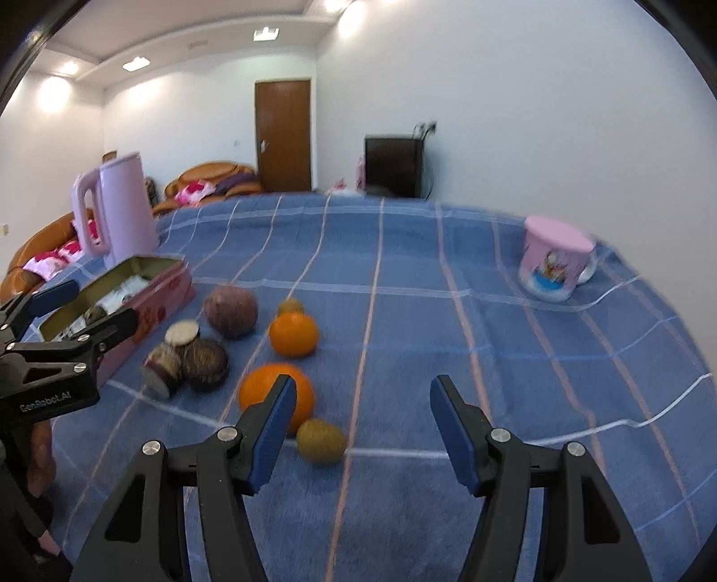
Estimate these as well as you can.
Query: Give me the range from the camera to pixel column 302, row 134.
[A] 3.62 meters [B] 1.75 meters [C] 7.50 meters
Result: A
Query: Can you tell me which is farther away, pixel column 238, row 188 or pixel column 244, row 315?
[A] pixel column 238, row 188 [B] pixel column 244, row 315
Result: A
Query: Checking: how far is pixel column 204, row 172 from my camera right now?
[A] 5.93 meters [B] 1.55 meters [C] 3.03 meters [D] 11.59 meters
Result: C
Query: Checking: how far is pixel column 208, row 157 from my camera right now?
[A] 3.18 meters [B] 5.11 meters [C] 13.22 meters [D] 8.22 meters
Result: A
